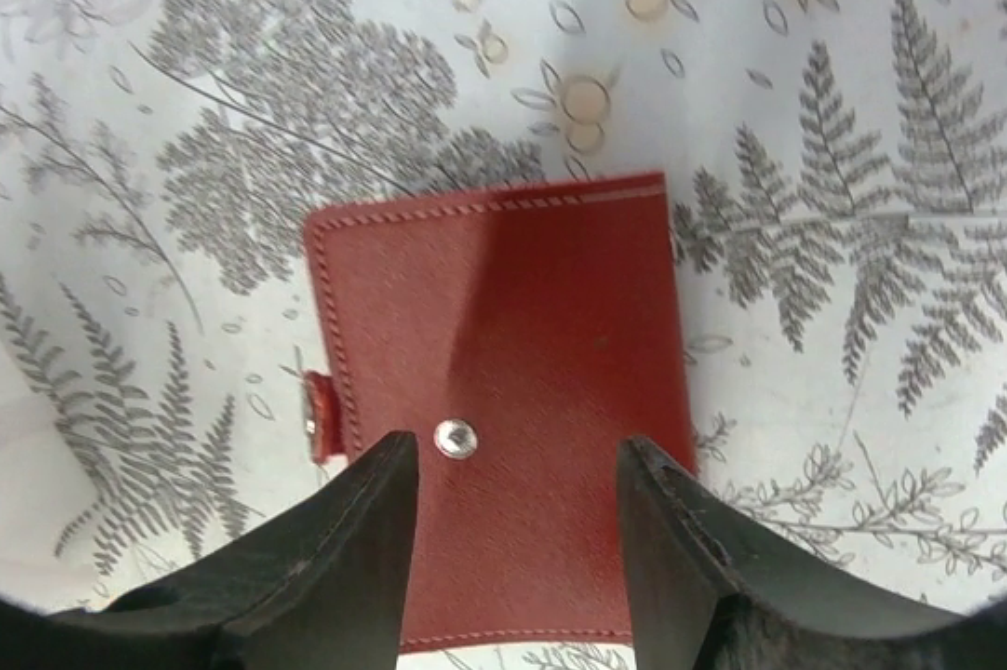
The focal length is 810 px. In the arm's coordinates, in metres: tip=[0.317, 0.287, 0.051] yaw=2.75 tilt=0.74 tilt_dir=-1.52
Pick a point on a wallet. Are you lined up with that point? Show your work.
Wallet: pixel (492, 291)
Going straight down, the gripper lands at: (540, 432)
Offset right in the image ≈ -0.010 m
Offset up in the image ≈ 0.028 m
Image right, in the arm's axes = (cos(yaw), sin(yaw)) = (cos(2.75), sin(2.75)) = (-0.924, 0.382)
Image up, in the arm's axes = (-sin(yaw), cos(yaw)) = (-0.382, -0.924)
Move = offset right × image right + offset up × image up = -0.010 × (-0.924, 0.382) + 0.028 × (-0.382, -0.924) = (-0.001, -0.030) m
Goal = tip + move = (0.317, 0.287) + (-0.001, -0.030) = (0.316, 0.257) m
Length of the move = √((-0.001)² + (-0.030)²) = 0.030 m
Lined up (within 0.02 m)? 0.030 ≥ 0.02, so no
